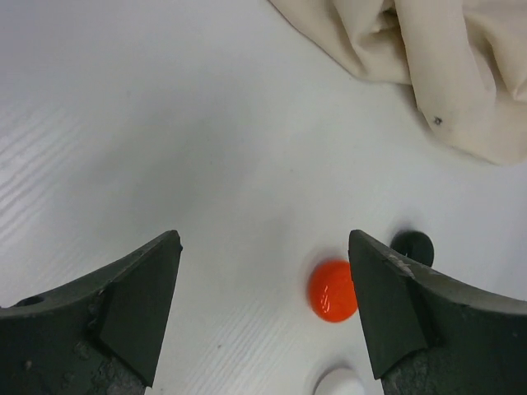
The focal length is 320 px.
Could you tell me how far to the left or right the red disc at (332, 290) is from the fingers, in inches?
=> 2.0 in right
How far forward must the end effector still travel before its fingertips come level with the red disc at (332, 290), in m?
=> approx. 0.019 m
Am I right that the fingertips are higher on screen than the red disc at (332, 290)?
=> yes
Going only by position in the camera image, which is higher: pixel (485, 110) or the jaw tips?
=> pixel (485, 110)
